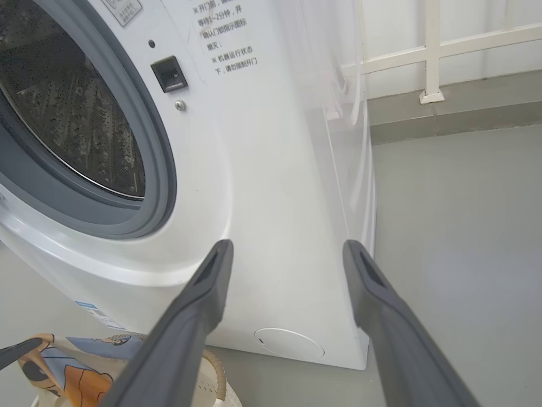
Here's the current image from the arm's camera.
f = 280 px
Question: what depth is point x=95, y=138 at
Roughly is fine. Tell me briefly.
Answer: The scene depth at point x=95, y=138 is 56 cm.

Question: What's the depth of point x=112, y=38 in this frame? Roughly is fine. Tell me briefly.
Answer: Measured from the camera, point x=112, y=38 is 20 cm away.

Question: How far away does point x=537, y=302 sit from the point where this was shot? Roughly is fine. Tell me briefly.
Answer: Point x=537, y=302 appears at a camera distance of 40 cm.

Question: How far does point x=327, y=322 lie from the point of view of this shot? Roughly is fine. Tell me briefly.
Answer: Measured from the camera, point x=327, y=322 is 32 cm away.

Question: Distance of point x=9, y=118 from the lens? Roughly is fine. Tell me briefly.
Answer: Measured from the camera, point x=9, y=118 is 39 cm away.

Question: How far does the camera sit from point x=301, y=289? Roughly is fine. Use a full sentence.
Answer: From the viewpoint of this photo, point x=301, y=289 is 29 cm away.

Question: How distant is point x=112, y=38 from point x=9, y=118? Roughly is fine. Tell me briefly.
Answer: The distance separating point x=9, y=118 and point x=112, y=38 is roughly 31 cm.

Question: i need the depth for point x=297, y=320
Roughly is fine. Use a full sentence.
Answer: Relative to the camera, point x=297, y=320 sits at a depth of 34 cm.

